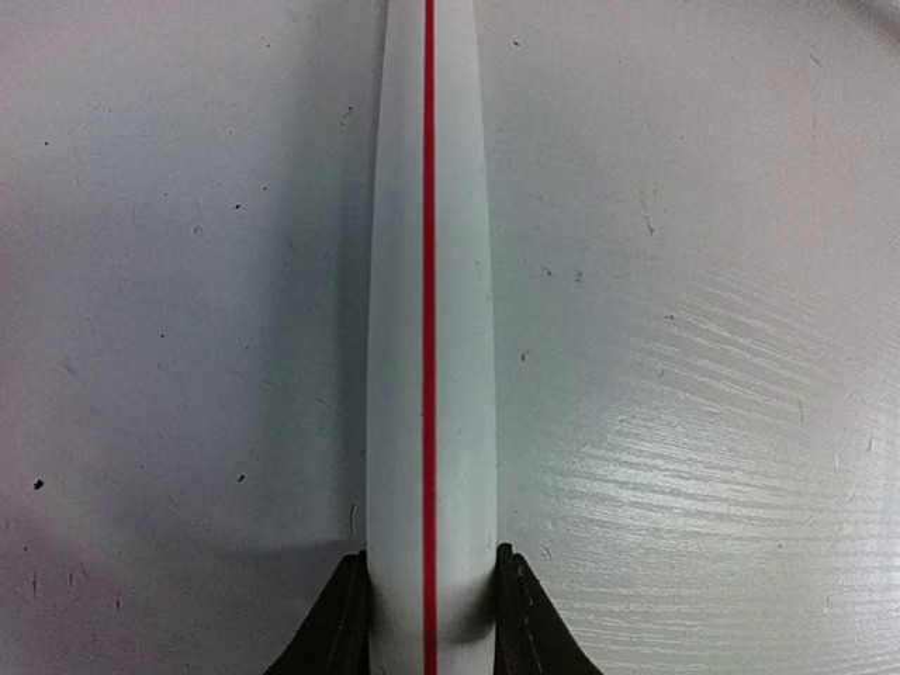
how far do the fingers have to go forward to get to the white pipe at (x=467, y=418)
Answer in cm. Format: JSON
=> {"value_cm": 2.0}
